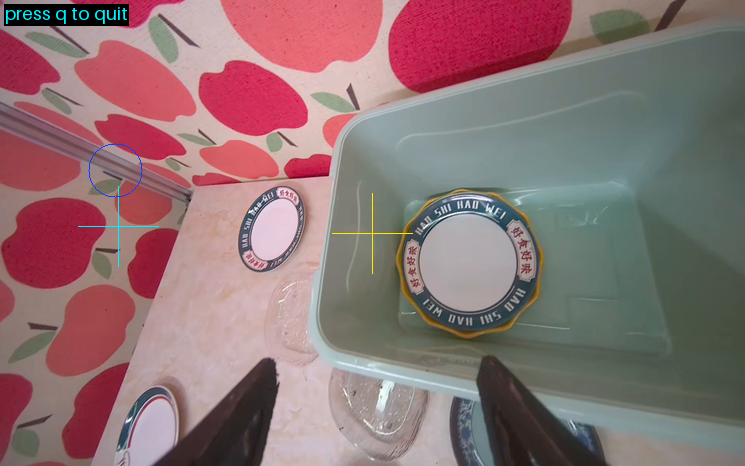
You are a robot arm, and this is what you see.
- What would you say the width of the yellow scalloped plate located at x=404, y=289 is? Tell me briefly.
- About 18.9 centimeters across.
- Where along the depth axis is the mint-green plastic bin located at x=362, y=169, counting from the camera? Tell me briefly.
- About 33.2 centimeters from the camera.
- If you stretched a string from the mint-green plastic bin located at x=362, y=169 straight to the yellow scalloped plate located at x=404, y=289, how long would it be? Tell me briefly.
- About 17.3 centimeters, straight-line.
